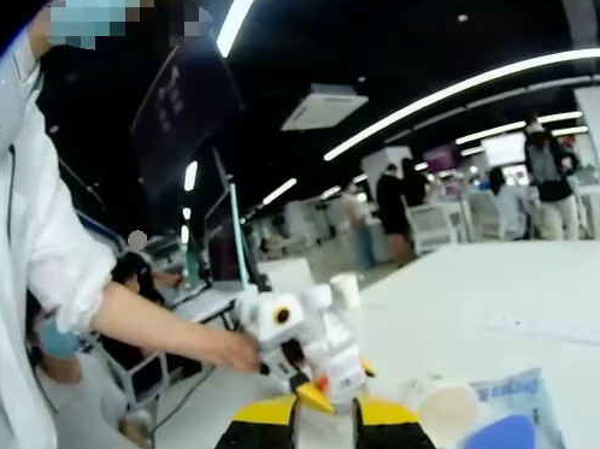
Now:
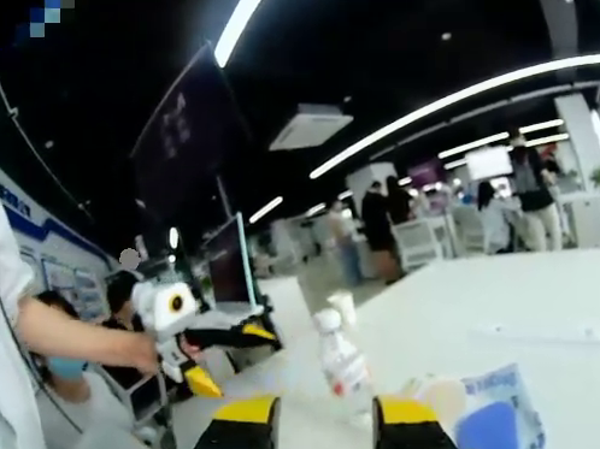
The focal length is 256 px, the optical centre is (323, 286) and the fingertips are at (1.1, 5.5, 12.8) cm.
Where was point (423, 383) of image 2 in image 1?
[426, 386]
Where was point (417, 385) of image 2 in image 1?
[419, 388]
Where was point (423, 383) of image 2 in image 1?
[426, 385]
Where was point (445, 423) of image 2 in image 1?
[446, 433]
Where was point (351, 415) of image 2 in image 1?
[337, 415]
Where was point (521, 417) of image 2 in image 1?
[542, 435]
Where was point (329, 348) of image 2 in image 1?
[319, 334]
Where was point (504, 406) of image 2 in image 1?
[523, 420]
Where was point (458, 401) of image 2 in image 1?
[468, 410]
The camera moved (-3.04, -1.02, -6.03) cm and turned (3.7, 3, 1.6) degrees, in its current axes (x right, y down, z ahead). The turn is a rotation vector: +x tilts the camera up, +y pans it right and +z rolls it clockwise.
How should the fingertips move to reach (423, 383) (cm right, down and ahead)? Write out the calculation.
Same point in image 1: (426, 386)
Lens distortion: too large to triangulate
Depth by eye ≈ 27.6 cm
Right of the camera ≈ 12.0 cm
Down from the camera ≈ 11.7 cm
Offset = (right, down, depth) − fingertips = (12.0, 11.7, 27.6) − (1.1, 5.5, 12.8) = (10.9, 6.2, 14.8) cm
Between the fingers? no
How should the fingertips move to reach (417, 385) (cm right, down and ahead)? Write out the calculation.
Same point in image 1: (419, 388)
Lens distortion: too large to triangulate
Depth by eye ≈ 27.8 cm
Right of the camera ≈ 11.4 cm
Down from the camera ≈ 12.0 cm
Offset = (right, down, depth) − fingertips = (11.4, 12.0, 27.8) − (1.1, 5.5, 12.8) = (10.3, 6.5, 15.0) cm
Between the fingers? no
